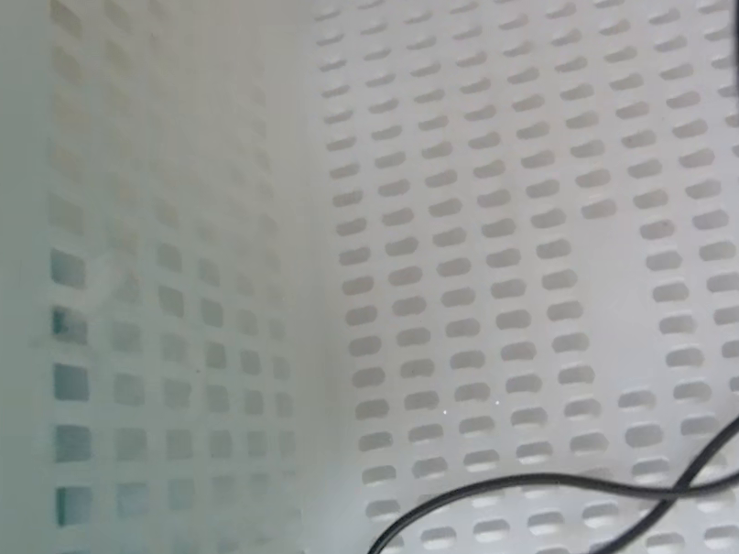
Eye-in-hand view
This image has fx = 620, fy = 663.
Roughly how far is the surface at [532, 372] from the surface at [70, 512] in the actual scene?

12.4 centimetres.

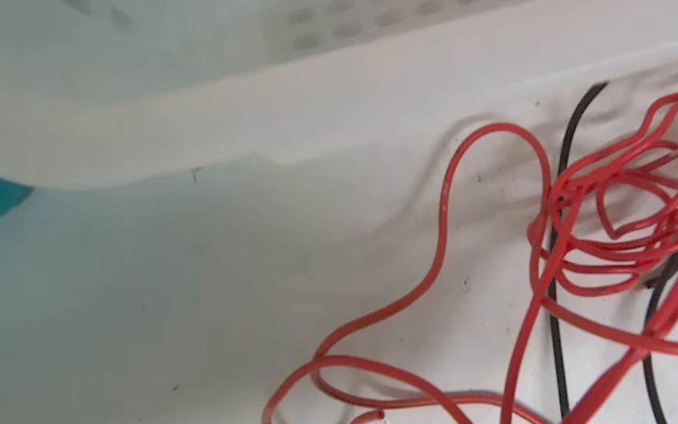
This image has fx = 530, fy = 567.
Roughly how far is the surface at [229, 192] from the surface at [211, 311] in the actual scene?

4.1 centimetres.

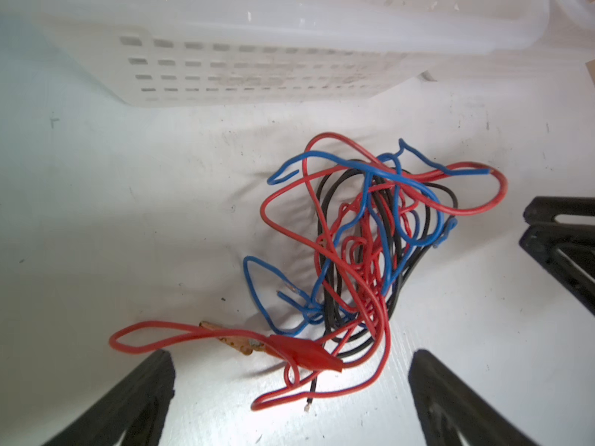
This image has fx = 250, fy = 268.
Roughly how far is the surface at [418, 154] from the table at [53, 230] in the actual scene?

26.1 centimetres.

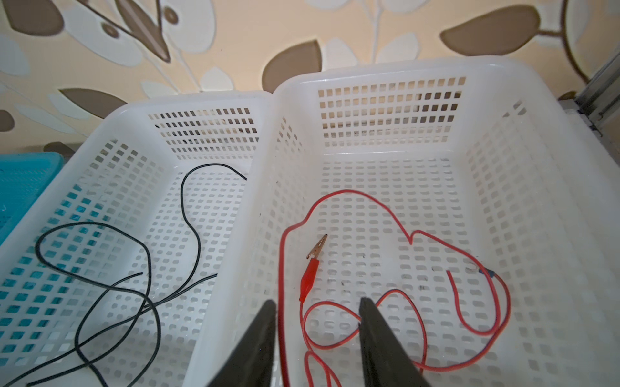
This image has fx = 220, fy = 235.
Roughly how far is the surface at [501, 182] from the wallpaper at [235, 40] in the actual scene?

34.2 centimetres.

